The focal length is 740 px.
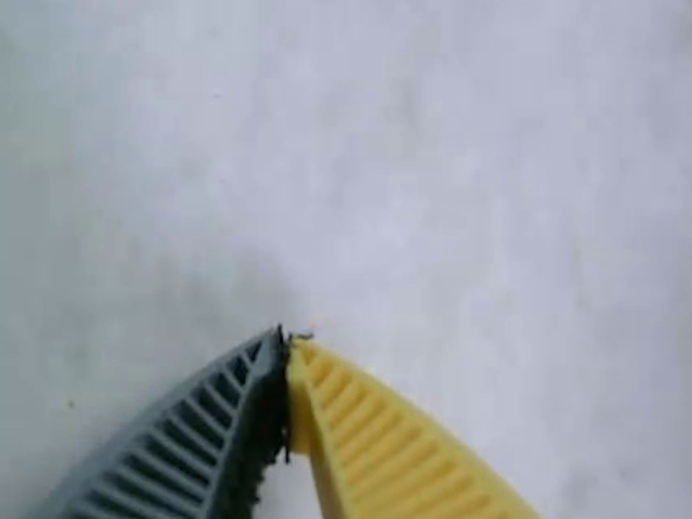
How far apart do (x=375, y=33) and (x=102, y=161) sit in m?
0.060

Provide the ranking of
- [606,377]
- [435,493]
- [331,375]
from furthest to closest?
[606,377] > [331,375] > [435,493]

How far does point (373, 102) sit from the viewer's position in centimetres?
14.3

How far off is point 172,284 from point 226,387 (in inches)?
1.48

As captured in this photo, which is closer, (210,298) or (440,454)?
(440,454)

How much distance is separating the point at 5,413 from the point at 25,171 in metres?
0.047

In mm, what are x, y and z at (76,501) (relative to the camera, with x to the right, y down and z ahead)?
(-31, 28, 85)

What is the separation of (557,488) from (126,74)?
0.114 metres

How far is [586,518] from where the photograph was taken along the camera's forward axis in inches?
5.23

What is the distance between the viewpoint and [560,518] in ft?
0.436

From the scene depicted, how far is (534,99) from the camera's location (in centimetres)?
14.1

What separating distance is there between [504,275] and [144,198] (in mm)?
71

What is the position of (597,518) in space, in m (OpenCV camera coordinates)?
(0.044, 0.045, 0.133)

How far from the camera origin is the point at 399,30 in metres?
0.144

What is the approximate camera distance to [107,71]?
14.8 cm

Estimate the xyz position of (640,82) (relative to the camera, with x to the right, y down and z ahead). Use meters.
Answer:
(0.056, -0.033, 0.140)

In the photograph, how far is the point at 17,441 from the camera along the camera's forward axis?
142 mm

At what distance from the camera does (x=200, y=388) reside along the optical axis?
10.9cm

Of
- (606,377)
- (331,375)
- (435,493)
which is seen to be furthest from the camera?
(606,377)

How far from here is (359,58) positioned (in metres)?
0.144

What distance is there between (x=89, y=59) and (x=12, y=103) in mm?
18

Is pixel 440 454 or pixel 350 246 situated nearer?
pixel 440 454

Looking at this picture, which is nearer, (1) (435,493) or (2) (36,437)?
(1) (435,493)
